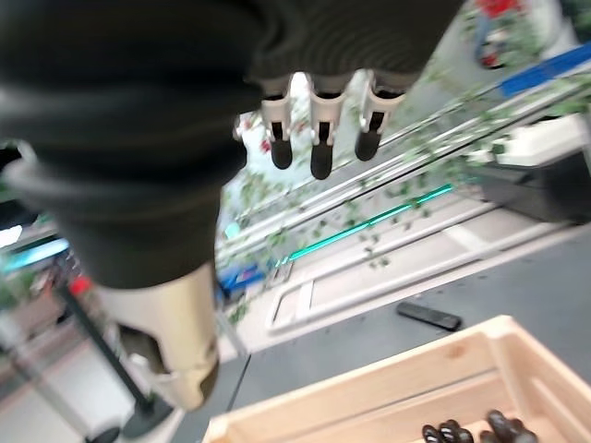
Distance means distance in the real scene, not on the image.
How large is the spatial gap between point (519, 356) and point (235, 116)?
388 mm

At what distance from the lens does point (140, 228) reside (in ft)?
0.261

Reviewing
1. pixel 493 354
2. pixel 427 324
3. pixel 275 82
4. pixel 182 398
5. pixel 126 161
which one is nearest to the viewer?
pixel 126 161

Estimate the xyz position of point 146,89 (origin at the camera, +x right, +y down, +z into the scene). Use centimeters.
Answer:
(-2.5, -2.7, 5.4)

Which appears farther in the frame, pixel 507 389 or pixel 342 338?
pixel 342 338

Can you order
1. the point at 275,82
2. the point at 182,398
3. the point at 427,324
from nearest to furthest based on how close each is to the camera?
the point at 275,82
the point at 182,398
the point at 427,324

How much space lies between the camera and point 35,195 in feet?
0.227

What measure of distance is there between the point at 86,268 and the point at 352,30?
0.328ft

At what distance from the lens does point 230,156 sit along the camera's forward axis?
3.02 inches

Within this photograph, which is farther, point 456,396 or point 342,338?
point 342,338

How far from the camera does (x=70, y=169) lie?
0.066m

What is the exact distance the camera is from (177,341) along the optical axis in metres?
0.132

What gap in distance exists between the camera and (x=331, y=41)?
2.52 inches

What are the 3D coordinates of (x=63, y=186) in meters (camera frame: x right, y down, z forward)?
(-0.049, -0.011, 0.066)

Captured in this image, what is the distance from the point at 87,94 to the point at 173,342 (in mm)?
109

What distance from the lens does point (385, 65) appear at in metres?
0.074

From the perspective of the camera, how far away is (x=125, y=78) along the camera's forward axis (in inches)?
2.10

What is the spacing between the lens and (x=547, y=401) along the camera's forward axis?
0.289m

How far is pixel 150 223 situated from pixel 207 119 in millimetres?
34

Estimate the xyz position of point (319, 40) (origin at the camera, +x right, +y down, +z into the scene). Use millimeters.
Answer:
(8, -42, 63)

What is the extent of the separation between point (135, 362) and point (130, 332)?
0.068 ft

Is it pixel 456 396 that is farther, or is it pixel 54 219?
pixel 456 396

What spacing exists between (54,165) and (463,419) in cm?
45.3
